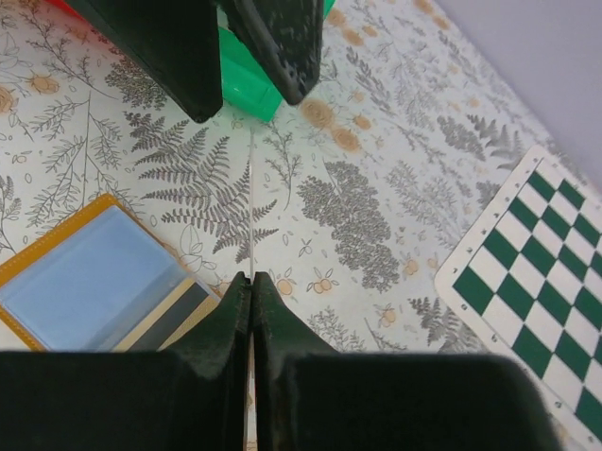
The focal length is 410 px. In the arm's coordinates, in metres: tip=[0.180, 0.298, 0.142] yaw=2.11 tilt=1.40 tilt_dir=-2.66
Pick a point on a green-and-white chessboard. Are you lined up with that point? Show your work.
Green-and-white chessboard: pixel (543, 274)
Spot straight below the gripper: (184, 360)
Gap right in the picture ≈ 0.369 m
Gap up in the picture ≈ 0.111 m
Picture right, in the arm's axes = (cos(yaw), sin(yaw)) = (cos(2.11), sin(2.11)) = (-0.513, 0.858)
Picture up, in the arm's axes = (-sin(yaw), cos(yaw)) = (-0.858, -0.513)
Move = gap right · picture right + gap up · picture up = 0.369 · (-0.513, 0.858) + 0.111 · (-0.858, -0.513) = (-0.285, 0.260) m
Target = tip + move = (0.180, 0.298) + (-0.285, 0.260) = (-0.105, 0.558) m
Length of the move = √((-0.285)² + 0.260²) = 0.386 m
Lined up (within 0.02 m)? 0.386 ≥ 0.02, so no
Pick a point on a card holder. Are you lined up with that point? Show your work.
Card holder: pixel (93, 292)
Spot straight below the gripper: (184, 360)
Gap right in the picture ≈ -0.062 m
Gap up in the picture ≈ 0.035 m
Picture right, in the arm's axes = (cos(yaw), sin(yaw)) = (cos(2.11), sin(2.11)) = (-0.513, 0.858)
Picture up, in the arm's axes = (-sin(yaw), cos(yaw)) = (-0.858, -0.513)
Move = gap right · picture right + gap up · picture up = -0.062 · (-0.513, 0.858) + 0.035 · (-0.858, -0.513) = (0.002, -0.071) m
Target = tip + move = (0.180, 0.298) + (0.002, -0.071) = (0.182, 0.227) m
Length of the move = √(0.002² + (-0.071)²) = 0.071 m
Lined up (within 0.02 m)? 0.071 ≥ 0.02, so no
